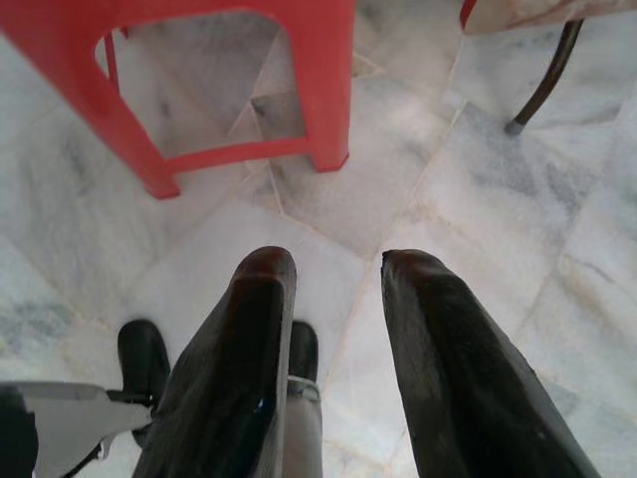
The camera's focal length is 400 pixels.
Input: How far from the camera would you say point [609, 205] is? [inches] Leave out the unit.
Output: 27.8
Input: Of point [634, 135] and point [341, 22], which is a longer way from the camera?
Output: point [634, 135]
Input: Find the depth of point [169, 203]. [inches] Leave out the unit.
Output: 26.6
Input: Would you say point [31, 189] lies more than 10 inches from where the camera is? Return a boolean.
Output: True
